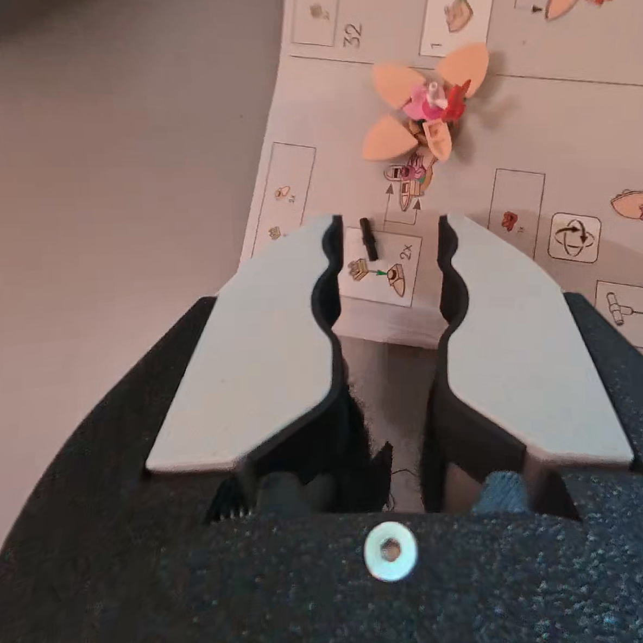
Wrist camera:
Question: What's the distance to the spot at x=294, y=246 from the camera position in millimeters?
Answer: 111 mm.

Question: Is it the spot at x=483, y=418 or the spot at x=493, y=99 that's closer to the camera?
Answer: The spot at x=483, y=418.

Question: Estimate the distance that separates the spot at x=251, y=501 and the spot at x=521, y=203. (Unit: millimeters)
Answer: 125 mm.

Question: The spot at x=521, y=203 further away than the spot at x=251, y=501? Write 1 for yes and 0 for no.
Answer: 1

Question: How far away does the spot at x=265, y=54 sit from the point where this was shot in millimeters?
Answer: 168 mm.

